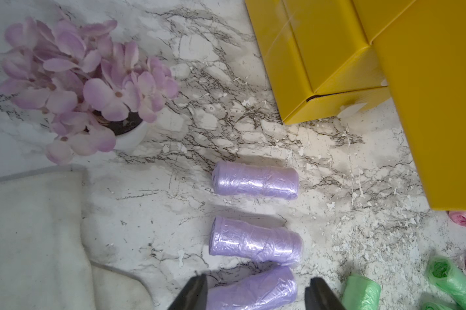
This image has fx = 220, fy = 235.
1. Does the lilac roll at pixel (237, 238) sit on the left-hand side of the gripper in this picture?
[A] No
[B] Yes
[B]
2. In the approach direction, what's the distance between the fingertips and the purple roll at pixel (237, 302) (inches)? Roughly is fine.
3 inches
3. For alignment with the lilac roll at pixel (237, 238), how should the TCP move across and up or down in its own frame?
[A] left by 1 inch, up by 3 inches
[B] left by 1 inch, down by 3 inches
[B]
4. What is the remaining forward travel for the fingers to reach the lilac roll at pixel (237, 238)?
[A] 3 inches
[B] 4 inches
[B]
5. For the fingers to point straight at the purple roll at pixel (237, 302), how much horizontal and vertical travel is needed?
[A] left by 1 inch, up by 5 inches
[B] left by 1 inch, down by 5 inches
[B]
